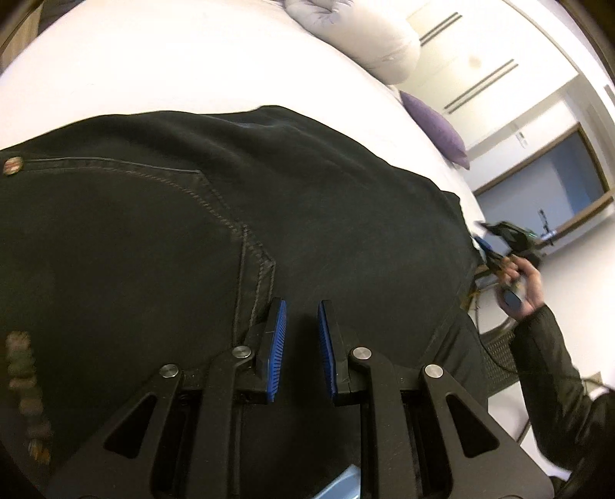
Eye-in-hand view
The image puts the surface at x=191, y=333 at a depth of 94 millimetres.
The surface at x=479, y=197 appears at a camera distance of 2399 millimetres.
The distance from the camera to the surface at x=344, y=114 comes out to 375 millimetres.
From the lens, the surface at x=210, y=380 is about 61 millimetres away.
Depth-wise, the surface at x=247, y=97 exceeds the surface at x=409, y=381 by 162 millimetres.
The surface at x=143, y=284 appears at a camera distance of 86 millimetres.
